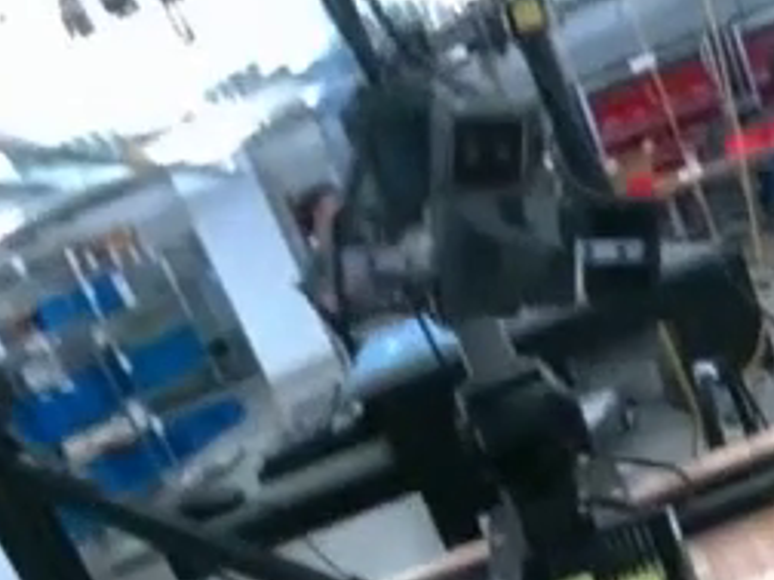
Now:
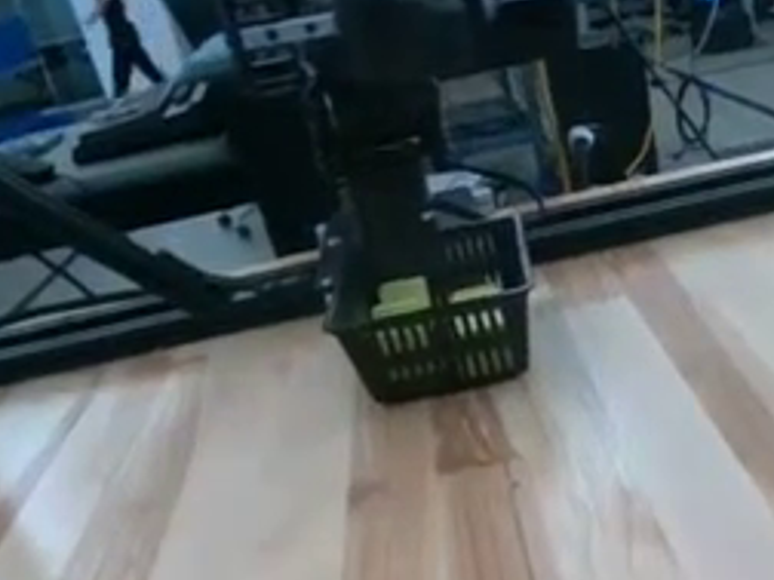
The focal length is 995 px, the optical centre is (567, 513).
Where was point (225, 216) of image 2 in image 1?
[393, 502]
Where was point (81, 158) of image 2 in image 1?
[264, 477]
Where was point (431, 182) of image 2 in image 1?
[584, 482]
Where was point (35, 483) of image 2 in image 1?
out of view
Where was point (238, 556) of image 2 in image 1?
out of view
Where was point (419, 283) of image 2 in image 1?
out of view
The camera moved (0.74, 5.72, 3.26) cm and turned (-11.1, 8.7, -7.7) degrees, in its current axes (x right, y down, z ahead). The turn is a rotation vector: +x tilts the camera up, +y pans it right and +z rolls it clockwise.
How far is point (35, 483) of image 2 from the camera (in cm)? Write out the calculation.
Match in image 1: out of view, so can't triangulate
Depth by eye ≈ 54.6 cm
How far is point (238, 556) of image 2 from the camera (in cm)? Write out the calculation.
Match in image 1: out of view, so can't triangulate
Depth by eye ≈ 43.8 cm
